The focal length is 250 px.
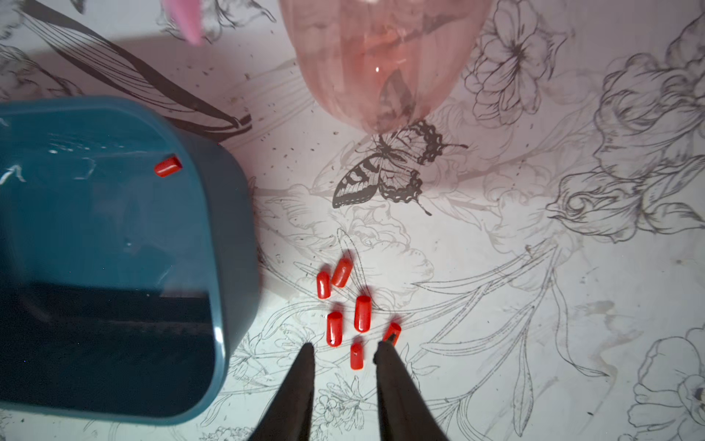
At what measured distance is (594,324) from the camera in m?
0.163

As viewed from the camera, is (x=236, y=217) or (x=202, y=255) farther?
(x=202, y=255)

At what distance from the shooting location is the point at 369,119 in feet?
0.531

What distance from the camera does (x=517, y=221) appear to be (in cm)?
15.9

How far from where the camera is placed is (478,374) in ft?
0.587

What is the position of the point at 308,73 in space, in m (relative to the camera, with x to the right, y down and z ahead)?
(-0.025, -0.087, 0.163)

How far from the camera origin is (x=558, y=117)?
0.147 metres

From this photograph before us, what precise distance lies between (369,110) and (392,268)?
10.1 centimetres

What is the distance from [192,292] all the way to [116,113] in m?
0.129

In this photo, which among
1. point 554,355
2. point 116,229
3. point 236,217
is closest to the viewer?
point 236,217

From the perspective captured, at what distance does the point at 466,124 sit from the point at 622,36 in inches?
3.54

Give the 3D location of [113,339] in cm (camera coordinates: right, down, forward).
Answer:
(-18.9, 9.4, 20.1)

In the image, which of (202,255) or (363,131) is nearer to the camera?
(363,131)

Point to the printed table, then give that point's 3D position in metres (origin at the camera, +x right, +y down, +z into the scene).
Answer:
(534, 306), at (0.127, 0.056, 0.166)

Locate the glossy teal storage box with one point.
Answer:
[237, 228]

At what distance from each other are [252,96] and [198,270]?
129 millimetres

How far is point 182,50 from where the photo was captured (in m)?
0.171

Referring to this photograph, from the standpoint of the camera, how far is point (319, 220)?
17.7cm

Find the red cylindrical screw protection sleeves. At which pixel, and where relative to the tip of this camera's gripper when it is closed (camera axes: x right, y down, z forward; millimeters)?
[362,313], offset (10, 13, 78)

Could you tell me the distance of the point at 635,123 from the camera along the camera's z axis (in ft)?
0.469
